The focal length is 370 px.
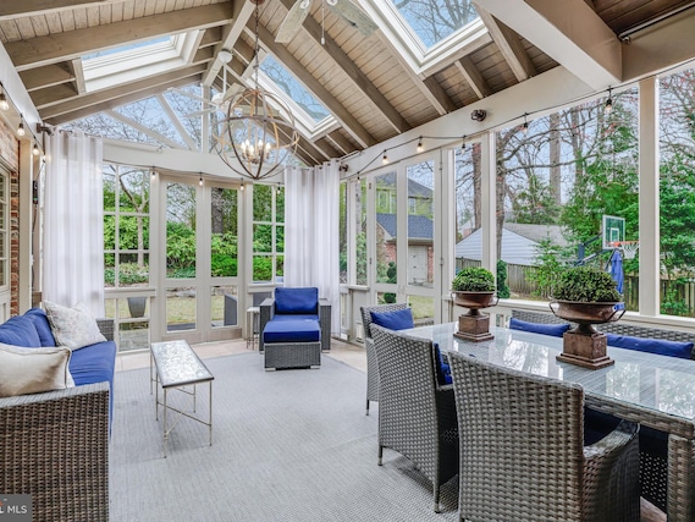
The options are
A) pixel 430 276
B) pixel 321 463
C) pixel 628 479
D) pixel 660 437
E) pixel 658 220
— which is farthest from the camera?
pixel 430 276

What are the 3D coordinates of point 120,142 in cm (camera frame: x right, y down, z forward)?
(-286, -149, 460)

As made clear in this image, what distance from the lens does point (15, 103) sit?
298 centimetres

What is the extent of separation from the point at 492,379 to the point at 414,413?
2.40 ft

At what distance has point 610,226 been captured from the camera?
3.12 meters

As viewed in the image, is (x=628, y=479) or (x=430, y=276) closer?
(x=628, y=479)

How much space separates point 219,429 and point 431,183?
135 inches

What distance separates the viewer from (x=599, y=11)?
2766 millimetres

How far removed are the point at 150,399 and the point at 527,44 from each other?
458 cm

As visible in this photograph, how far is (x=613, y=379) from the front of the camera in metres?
1.63

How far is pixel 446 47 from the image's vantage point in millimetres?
3596

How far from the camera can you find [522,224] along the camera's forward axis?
369 centimetres

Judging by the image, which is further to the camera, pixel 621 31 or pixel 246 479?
pixel 621 31

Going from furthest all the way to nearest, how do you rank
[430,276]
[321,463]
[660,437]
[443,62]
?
[430,276] → [443,62] → [321,463] → [660,437]

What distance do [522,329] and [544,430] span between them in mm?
1522

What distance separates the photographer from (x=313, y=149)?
593cm

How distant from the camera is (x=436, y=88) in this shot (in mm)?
4030

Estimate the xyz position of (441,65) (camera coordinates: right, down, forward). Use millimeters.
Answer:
(922, -1920, 3665)

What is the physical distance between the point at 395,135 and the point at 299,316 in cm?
273

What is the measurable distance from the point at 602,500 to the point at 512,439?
356mm

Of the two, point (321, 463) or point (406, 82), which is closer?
point (321, 463)

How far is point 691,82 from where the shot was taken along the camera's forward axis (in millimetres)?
2724

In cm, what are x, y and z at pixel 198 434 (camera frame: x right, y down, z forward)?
(-109, 126, 267)
